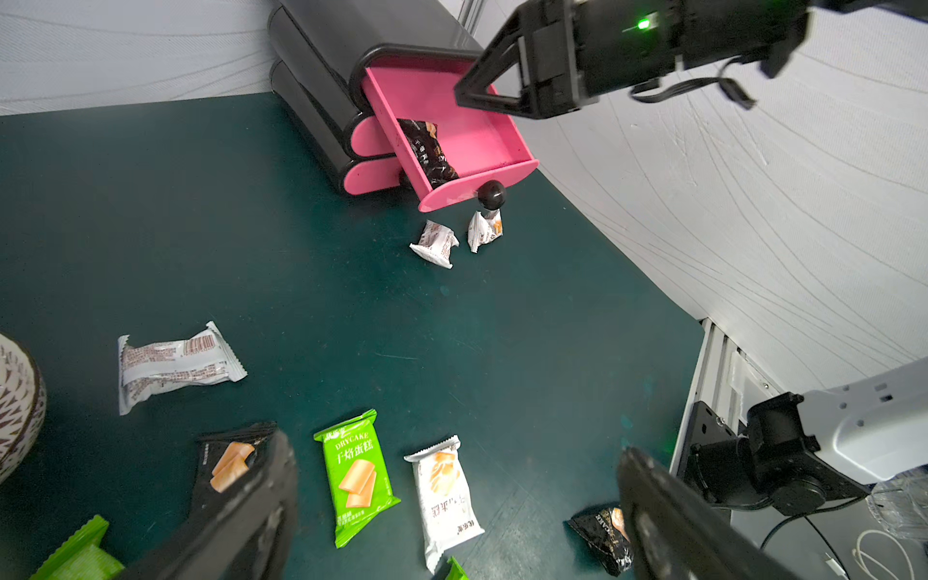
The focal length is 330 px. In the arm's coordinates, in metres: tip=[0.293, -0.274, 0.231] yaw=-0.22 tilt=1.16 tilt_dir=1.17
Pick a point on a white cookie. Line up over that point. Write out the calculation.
White cookie: pixel (444, 498)
Where the gripper would land: (354, 516)
Offset right in the picture ≈ 0.072 m
Offset up in the picture ≈ 0.014 m
Picture right, in the arm's axes = (cos(yaw), sin(yaw)) = (cos(-0.22), sin(-0.22)) = (0.976, -0.218)
Picture up, in the arm's axes = (-sin(yaw), cos(yaw)) = (0.218, 0.976)
Move = offset right · picture right + offset up · picture up = 0.072 · (0.976, -0.218) + 0.014 · (0.218, 0.976) = (0.073, -0.002) m
Target = tip + move = (0.293, -0.274) + (0.073, -0.002) = (0.366, -0.276) m
Distance to move = √(0.073² + (-0.002)²) = 0.073 m
Lined up to begin with (within 0.02 m)? 0.073 ≥ 0.02, so no
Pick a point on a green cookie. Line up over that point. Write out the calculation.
Green cookie: pixel (356, 478)
Where the gripper would land: (354, 516)
Offset right in the picture ≈ -0.003 m
Offset up in the picture ≈ 0.024 m
Picture right, in the arm's axes = (cos(yaw), sin(yaw)) = (cos(-0.22), sin(-0.22)) = (0.976, -0.218)
Picture up, in the arm's axes = (-sin(yaw), cos(yaw)) = (0.218, 0.976)
Move = offset right · picture right + offset up · picture up = -0.003 · (0.976, -0.218) + 0.024 · (0.218, 0.976) = (0.002, 0.024) m
Target = tip + move = (0.293, -0.274) + (0.002, 0.024) = (0.295, -0.250) m
Distance to move = √(0.002² + 0.024²) = 0.024 m
Lined up to begin with (within 0.02 m)? 0.024 ≥ 0.02, so no
